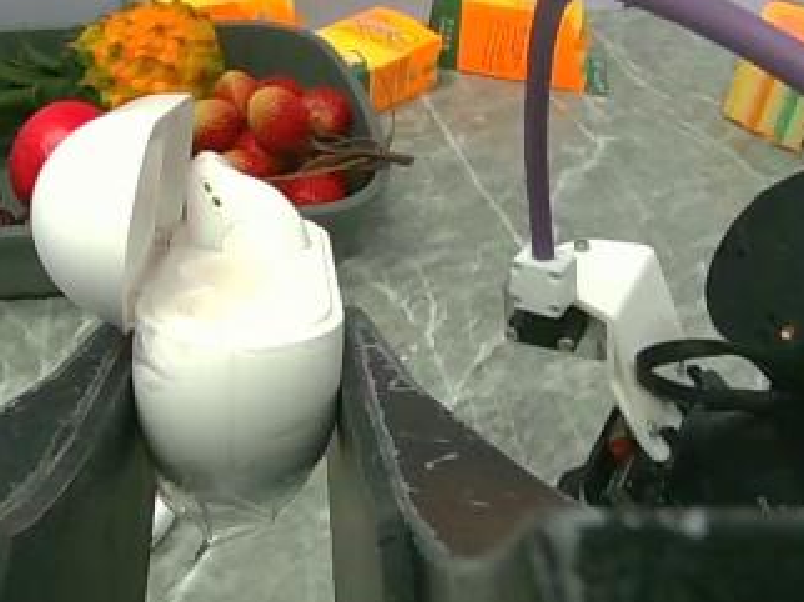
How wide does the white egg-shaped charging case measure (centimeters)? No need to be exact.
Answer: The breadth of the white egg-shaped charging case is about 5 cm.
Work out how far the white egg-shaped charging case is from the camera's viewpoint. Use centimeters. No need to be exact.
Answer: Looking through the camera, the white egg-shaped charging case is about 13 cm away.
